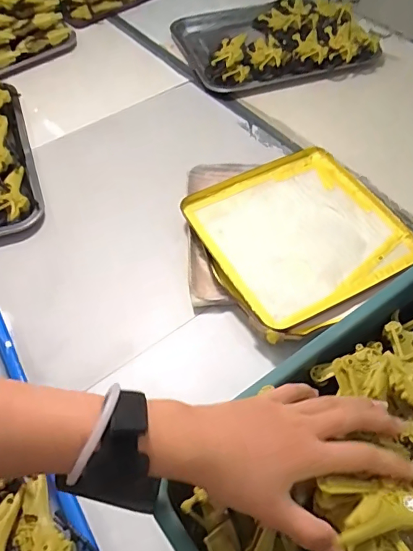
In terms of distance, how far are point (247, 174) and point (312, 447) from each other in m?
0.446

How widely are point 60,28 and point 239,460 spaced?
2.841ft

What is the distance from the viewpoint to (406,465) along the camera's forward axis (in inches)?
12.10

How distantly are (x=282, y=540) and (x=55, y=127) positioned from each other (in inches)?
33.30

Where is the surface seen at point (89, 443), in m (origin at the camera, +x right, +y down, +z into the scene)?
(-0.067, 0.097, 0.270)

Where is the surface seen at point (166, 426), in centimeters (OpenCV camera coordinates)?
(-2.5, 9.4, 28.7)

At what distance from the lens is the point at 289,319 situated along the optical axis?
518 millimetres

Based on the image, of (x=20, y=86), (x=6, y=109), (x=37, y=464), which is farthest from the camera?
(x=20, y=86)

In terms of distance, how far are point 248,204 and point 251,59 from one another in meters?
0.343

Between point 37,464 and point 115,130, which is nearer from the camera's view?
point 37,464

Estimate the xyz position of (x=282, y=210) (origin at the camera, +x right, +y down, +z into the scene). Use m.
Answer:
(0.103, -0.087, 0.633)

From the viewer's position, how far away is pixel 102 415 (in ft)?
0.907

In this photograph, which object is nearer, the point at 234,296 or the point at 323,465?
the point at 323,465

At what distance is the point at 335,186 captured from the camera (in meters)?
0.655

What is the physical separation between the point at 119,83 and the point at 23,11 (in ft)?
0.637

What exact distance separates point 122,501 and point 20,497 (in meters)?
0.128

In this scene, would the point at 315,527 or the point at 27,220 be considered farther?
the point at 27,220

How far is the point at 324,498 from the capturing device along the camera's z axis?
0.992 feet

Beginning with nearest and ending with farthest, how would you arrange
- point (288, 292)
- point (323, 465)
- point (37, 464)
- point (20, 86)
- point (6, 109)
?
1. point (37, 464)
2. point (323, 465)
3. point (288, 292)
4. point (6, 109)
5. point (20, 86)

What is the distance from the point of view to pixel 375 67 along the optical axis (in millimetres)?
855

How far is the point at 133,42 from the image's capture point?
36.65 inches

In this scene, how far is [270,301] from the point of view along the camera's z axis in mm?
551

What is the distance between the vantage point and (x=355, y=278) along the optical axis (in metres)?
0.562
